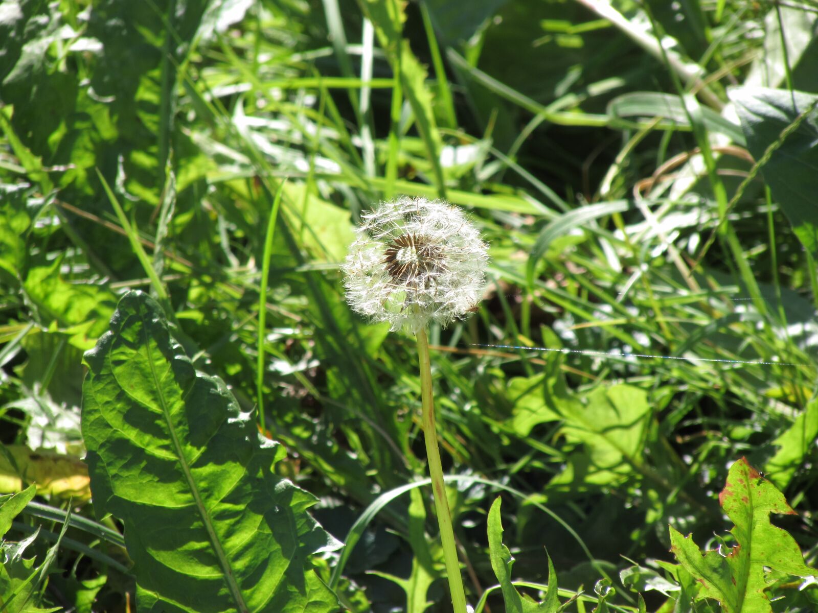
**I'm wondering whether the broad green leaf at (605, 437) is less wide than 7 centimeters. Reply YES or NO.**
YES

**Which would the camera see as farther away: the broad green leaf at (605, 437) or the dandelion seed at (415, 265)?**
The broad green leaf lies farther out.

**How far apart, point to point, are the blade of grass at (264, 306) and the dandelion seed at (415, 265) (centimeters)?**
Close to 8.9 centimeters.

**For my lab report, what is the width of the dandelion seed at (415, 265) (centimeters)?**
My estimate is 4.3 centimeters.

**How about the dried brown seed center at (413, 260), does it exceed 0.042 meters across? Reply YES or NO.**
NO

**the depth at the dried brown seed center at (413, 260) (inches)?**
I'd estimate 12.0 inches.

